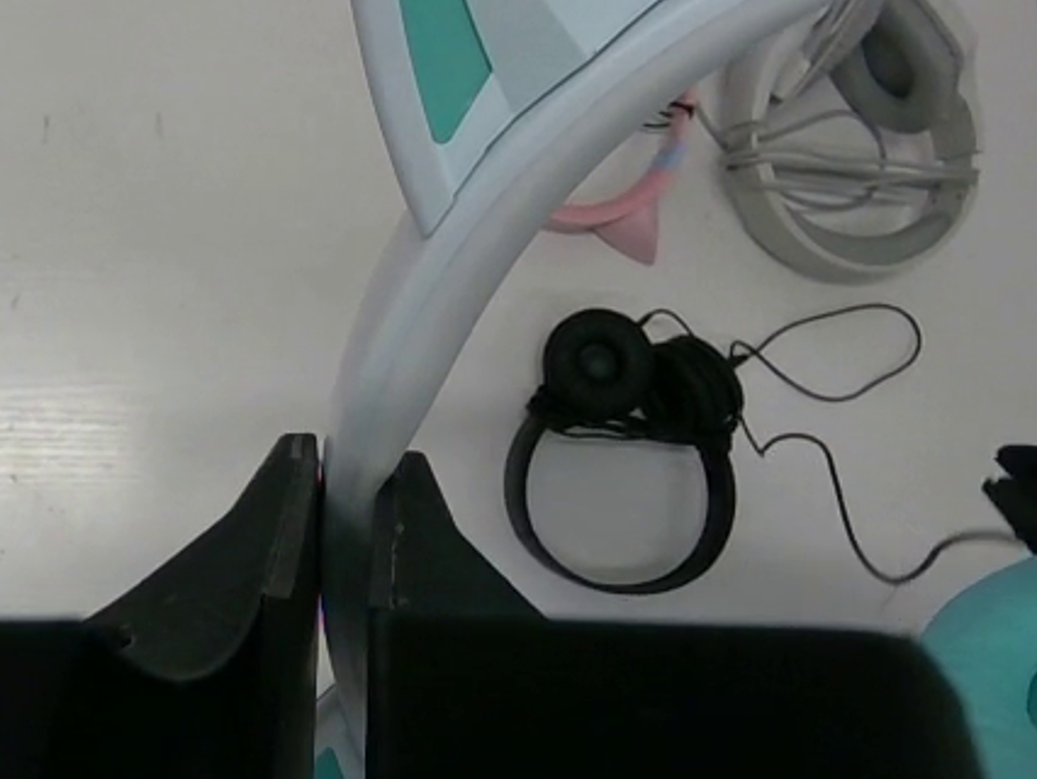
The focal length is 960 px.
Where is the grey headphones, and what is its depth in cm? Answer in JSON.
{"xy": [894, 47], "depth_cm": 65.7}
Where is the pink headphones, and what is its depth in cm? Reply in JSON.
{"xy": [624, 222], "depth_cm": 62.8}
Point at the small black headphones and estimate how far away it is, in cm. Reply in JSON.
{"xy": [614, 383], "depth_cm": 57.5}
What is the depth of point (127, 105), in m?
0.563
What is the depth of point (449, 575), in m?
0.092
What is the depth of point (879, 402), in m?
0.688
